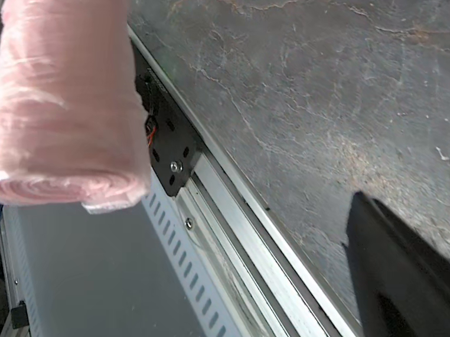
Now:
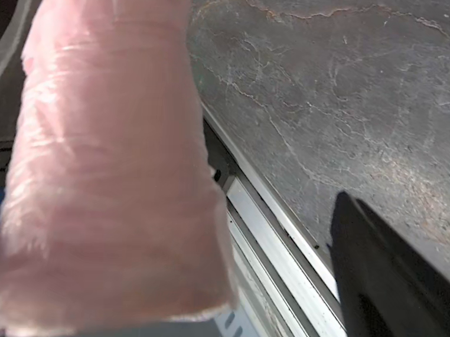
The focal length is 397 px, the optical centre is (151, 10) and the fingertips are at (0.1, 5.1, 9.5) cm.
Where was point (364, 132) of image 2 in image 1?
[307, 106]
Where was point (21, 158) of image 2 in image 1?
out of view
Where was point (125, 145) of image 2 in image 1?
[68, 62]
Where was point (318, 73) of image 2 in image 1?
[272, 57]
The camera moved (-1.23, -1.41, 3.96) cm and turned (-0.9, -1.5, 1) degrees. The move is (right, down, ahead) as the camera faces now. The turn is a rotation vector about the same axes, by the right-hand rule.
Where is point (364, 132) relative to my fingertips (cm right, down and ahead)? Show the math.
Same point in image 1: (307, 106)
Lens distortion: small
Corrected for the turn = (307, 106) rotated by (0.9, 1.5, -1) degrees = (320, 98)
Parallax in x = 320 − 364 = -44 px
Pixels from centre = 320 − 151 = 169 px
Depth = (focal length × move right − pixels from centre × move ahead) / parallax = (397 × (-1.23) − 169 × 3.96) / (-44) = (-488.31 − 669.24) / (-44) = -1157.55 / (-44) = 26.3 cm
Right of the camera ≈ 14.1 cm
Down from the camera ≈ 7.6 cm
From the fingertips = (right, down, depth) − fingertips = (14.1, 7.6, 26.3) − (0.1, 5.1, 9.5) = (14.0, 2.5, 16.8) cm
Would closing now pinch that exact spot? no
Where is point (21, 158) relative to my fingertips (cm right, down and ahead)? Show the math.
Same point in image 1: out of view, so can't triangulate
Depth ≈ 8.0 cm
Right of the camera ≈ -2.6 cm
Down from the camera ≈ 2.8 cm
From the fingertips = (right, down, depth) − fingertips = (-2.6, 2.8, 8.0) − (0.1, 5.1, 9.5) = (-2.7, -2.3, -1.5) cm
Would closing now pinch that exact spot? no
